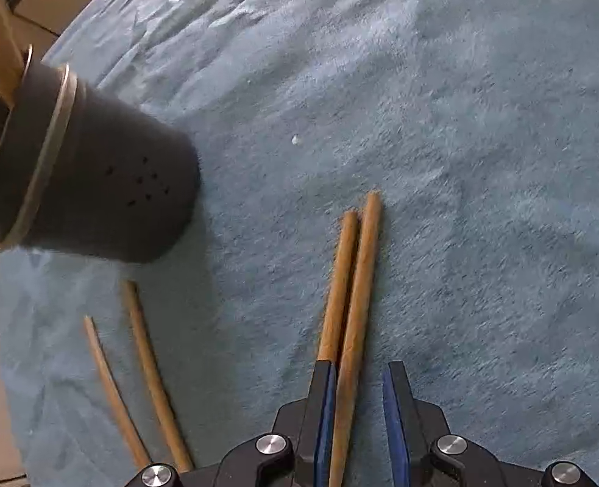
### Tell me the distance between the camera and the surface at (169, 263). (in centimeters)
From the look of it, the surface at (169, 263) is 18.0 cm from the camera.

### What's the camera's distance to the surface at (553, 85) (centimeters)?
The estimated depth of the surface at (553, 85) from the camera is 10.8 cm.

### Compute the depth of the surface at (463, 478) in camera coordinates. (in centimeters)
The surface at (463, 478) has a depth from the camera of 5.9 cm.

### At what distance from the camera does the surface at (297, 227) appear (centimeters)?
Measured from the camera, the surface at (297, 227) is 14.8 cm away.

### Which of the surface at (575, 191) and the surface at (348, 469) is the camera farther from?
Looking at the surface at (575, 191) and the surface at (348, 469), the one further back is the surface at (348, 469).

### What's the depth of the surface at (425, 46) in this frame (centimeters)?
From the lens, the surface at (425, 46) is about 13.4 cm away.

